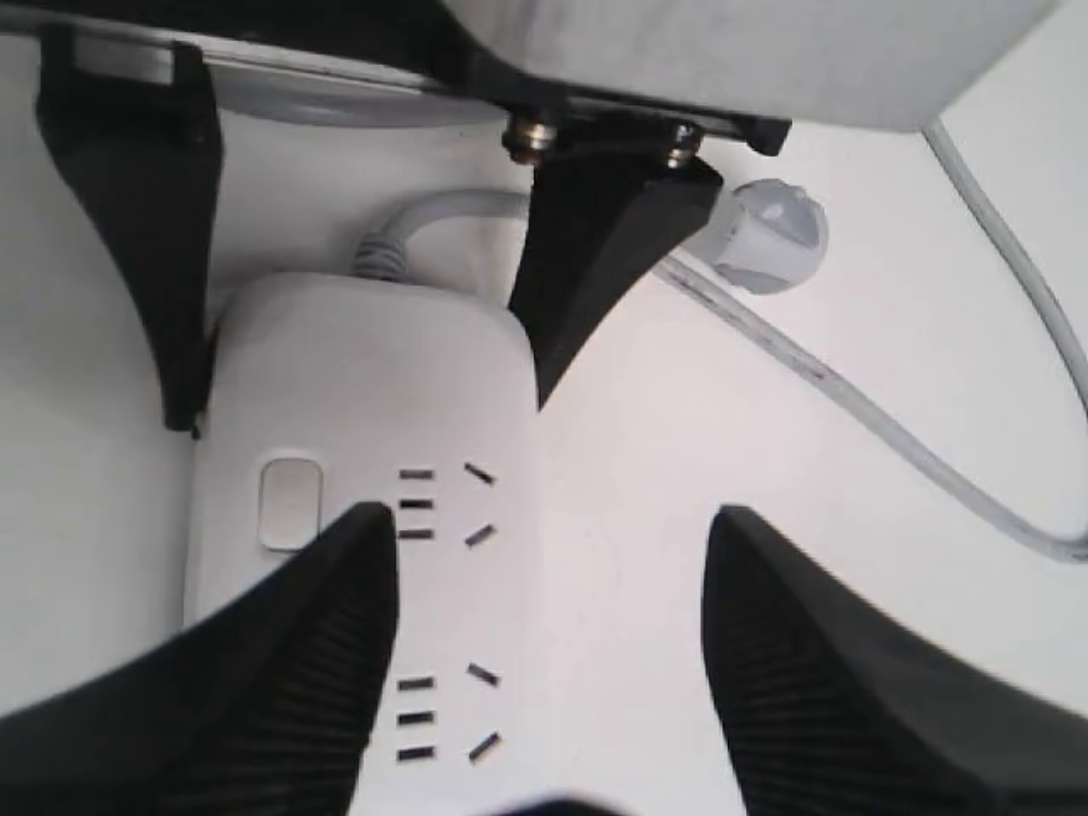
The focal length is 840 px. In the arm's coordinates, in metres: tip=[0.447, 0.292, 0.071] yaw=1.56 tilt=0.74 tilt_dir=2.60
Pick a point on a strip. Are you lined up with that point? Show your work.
Strip: pixel (364, 374)
Spot straight below the gripper: (422, 605)
Gap right in the image ≈ -0.015 m
Gap up in the image ≈ 0.048 m
Image right, in the arm's axes = (cos(yaw), sin(yaw)) = (cos(1.56), sin(1.56)) = (0.011, 1.000)
Image up, in the arm's axes = (-sin(yaw), cos(yaw)) = (-1.000, 0.011)
Move = gap right * image right + gap up * image up = -0.015 * (0.011, 1.000) + 0.048 * (-1.000, 0.011) = (-0.048, -0.014) m
New position = tip + move = (0.447, 0.292) + (-0.048, -0.014) = (0.399, 0.278) m
Distance to move = sqrt((-0.048)^2 + (-0.014)^2) = 0.050 m
Lined up (within 0.02 m)? 0.050 >= 0.02, so no
